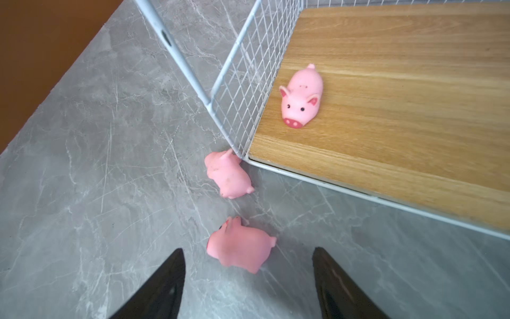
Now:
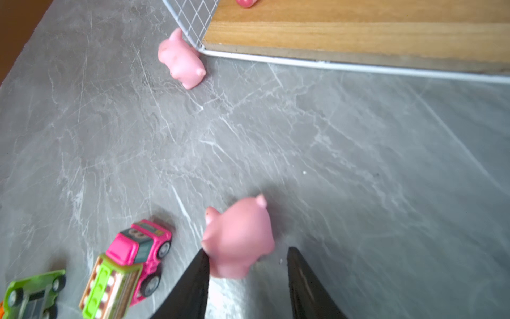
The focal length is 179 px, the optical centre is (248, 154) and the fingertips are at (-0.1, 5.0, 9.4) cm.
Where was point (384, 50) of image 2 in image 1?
[443, 207]
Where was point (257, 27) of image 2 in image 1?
[306, 151]
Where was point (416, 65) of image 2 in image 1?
[474, 223]
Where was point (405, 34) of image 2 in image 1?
[461, 193]
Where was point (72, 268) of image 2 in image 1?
out of view
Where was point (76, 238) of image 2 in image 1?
out of view
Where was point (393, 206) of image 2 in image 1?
out of view
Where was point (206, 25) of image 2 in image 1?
[251, 136]
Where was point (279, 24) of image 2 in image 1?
[330, 154]
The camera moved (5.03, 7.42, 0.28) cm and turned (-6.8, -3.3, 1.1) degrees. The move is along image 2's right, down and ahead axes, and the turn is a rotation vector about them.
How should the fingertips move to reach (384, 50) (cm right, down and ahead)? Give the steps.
Same point in image 1: (443, 207)
Lens distortion: small
With the camera's turn undone = (443, 207) rotated by (6.8, 3.3, -1.1) degrees = (462, 183)
Shift in y = 183 - 50 = 133 px
Pixels from centre = 183 - 154 = 29 px
Depth = (focal length * move down - pixels from centre * move ahead) / shift = (179 * 7.42 - 29 * 0.28) / 133 = (1328.18 - 8.12) / 133 = 1320.06 / 133 = 9.9 cm
Right of the camera ≈ 7.6 cm
Down from the camera ≈ -5.4 cm
From the fingertips = (right, down, depth) - fingertips = (7.6, -5.4, 9.9) - (-0.1, 5.0, 9.4) = (7.7, -10.4, 0.5) cm
Between the fingers? no
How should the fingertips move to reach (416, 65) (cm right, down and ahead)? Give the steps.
Same point in image 1: (474, 223)
Lens distortion: small
With the camera's turn undone = (474, 223) rotated by (6.8, 3.3, -1.1) degrees = (494, 199)
Shift in y = 199 - 65 = 134 px
Pixels from centre = 199 - 154 = 45 px
Depth = (focal length * move down - pixels from centre * move ahead) / shift = (179 * 7.42 - 45 * 0.28) / 134 = (1328.18 - 12.6) / 134 = 1315.58 / 134 = 9.8 cm
Right of the camera ≈ 9.2 cm
Down from the camera ≈ -4.6 cm
From the fingertips = (right, down, depth) - fingertips = (9.2, -4.6, 9.8) - (-0.1, 5.0, 9.4) = (9.3, -9.6, 0.4) cm
Between the fingers? no
